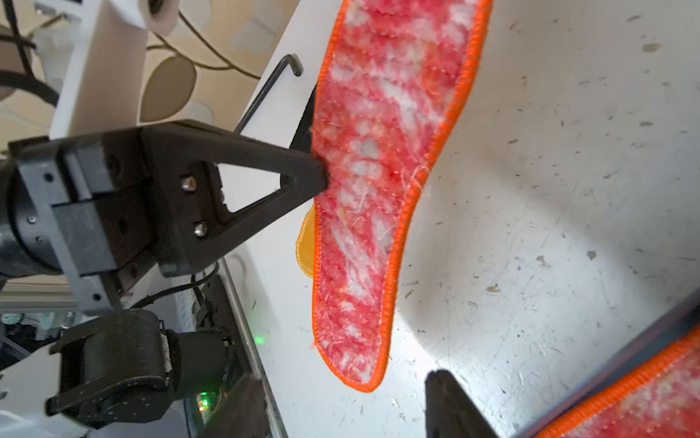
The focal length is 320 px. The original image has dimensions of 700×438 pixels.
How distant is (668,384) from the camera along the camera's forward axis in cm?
14.2

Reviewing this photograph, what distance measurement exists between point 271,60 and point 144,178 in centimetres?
36.0

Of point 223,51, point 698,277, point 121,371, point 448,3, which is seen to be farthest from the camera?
point 223,51

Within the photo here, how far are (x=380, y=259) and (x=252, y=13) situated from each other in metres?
0.444

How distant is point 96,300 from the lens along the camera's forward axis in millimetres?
137

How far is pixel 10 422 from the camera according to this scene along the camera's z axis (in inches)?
9.53

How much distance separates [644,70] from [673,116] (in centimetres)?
2.8

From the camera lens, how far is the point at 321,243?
0.178 metres

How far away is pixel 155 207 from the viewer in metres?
0.149

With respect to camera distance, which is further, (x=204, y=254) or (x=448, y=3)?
(x=204, y=254)

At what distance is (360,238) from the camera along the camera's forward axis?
159 millimetres

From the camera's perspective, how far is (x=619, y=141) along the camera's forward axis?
0.573 ft

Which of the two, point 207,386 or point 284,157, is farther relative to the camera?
point 207,386

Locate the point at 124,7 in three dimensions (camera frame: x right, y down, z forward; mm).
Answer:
(-98, -85, 132)

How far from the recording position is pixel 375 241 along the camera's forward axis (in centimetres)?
15.3

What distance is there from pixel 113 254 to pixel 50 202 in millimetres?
29

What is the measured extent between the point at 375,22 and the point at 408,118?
4.6 centimetres

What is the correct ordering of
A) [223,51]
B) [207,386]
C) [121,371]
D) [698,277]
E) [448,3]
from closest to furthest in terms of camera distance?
1. [448,3]
2. [698,277]
3. [121,371]
4. [207,386]
5. [223,51]

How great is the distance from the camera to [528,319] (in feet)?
0.617

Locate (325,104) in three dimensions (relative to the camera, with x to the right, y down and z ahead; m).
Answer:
(-0.013, -0.056, 0.165)

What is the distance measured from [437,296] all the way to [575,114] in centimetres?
13.2

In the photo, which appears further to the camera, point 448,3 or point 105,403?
point 105,403

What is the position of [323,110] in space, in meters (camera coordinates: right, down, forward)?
(-0.014, -0.054, 0.167)
